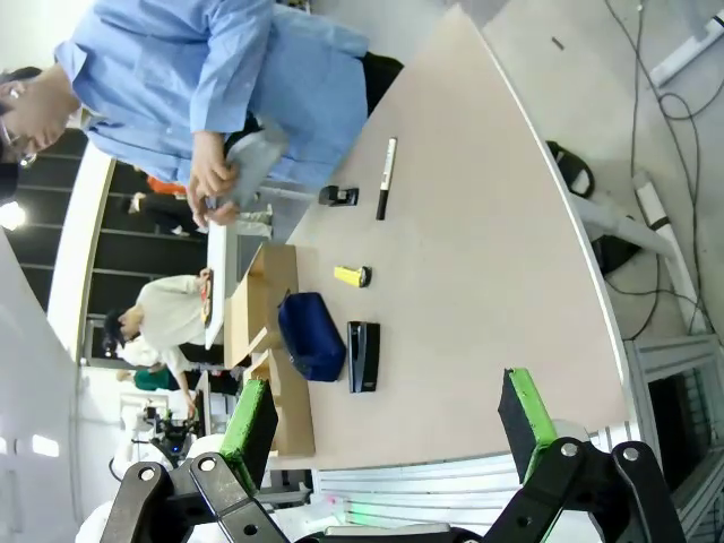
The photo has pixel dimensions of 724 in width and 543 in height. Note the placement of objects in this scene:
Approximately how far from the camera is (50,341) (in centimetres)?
379.1

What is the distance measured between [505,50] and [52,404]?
5416 mm

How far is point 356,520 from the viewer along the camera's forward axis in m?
0.941

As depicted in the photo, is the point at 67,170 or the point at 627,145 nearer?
the point at 627,145

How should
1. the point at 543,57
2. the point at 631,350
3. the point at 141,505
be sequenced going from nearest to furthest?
the point at 141,505 < the point at 631,350 < the point at 543,57

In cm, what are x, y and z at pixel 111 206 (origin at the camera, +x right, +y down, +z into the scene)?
(-384.7, -115.2, 547.8)

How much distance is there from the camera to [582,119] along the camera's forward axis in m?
1.175

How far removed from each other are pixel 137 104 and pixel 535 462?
91.0 centimetres

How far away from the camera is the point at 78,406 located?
191.57 inches

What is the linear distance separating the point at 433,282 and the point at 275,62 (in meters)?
0.523

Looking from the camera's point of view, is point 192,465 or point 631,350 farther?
point 631,350

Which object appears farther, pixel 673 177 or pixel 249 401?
pixel 673 177

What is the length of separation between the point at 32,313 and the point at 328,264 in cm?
396.3

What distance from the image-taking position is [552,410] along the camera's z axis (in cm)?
35.2

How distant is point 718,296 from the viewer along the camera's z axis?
2.530ft

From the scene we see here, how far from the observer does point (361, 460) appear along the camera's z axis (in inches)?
26.32

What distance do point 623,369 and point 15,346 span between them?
13.468 feet

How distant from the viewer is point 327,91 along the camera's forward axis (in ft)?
2.530

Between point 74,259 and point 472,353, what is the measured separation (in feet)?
20.785

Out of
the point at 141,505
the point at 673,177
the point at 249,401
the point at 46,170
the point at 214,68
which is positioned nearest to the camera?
the point at 141,505

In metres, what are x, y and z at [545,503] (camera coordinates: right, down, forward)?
(0.039, 0.047, 0.073)

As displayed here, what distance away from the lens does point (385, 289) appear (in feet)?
2.106

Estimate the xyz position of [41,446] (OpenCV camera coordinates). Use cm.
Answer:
(-336.4, 173.2, 313.5)
